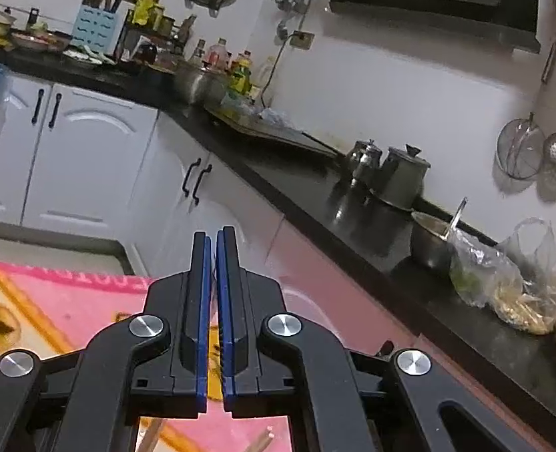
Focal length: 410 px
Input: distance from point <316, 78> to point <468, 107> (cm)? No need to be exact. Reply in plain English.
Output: distance from point <316, 78> to point <468, 107> is roughly 72 cm
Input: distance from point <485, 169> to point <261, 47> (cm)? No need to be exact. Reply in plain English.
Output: distance from point <485, 169> to point <261, 47> is roughly 130 cm
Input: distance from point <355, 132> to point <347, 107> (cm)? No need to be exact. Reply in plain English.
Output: distance from point <355, 132> to point <347, 107> is roughly 11 cm
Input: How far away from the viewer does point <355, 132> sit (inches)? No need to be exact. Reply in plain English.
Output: From where the picture was taken, point <355, 132> is about 57 in away.
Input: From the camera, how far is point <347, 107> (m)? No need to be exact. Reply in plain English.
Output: Along the camera's viewing axis, point <347, 107> is 1.49 m out.
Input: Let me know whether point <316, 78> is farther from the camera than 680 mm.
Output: yes
